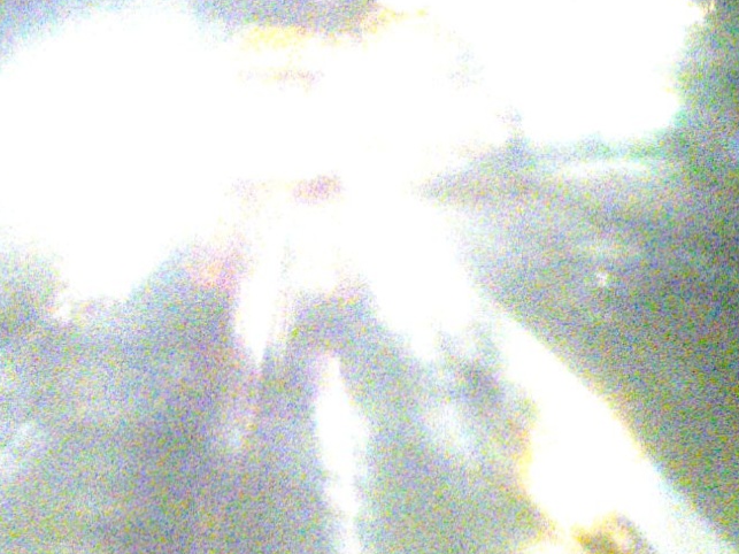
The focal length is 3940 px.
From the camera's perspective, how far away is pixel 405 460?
1630 centimetres

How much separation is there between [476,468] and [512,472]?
15 centimetres

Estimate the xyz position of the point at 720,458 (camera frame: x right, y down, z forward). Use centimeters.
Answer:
(145, 75, 1639)

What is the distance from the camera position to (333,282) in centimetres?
5807

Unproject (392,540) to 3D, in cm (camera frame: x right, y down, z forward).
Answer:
(8, 87, 1310)

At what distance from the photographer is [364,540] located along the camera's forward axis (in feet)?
43.2

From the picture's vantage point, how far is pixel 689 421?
707 inches

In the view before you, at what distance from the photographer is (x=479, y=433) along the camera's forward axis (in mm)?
17432

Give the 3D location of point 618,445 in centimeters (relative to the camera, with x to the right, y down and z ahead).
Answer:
(103, 69, 1630)

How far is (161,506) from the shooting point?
1413 centimetres

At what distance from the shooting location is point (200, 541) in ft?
43.1

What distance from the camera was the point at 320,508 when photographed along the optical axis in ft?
45.2

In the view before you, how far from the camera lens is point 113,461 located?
15383 mm

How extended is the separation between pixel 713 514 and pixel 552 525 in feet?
2.97
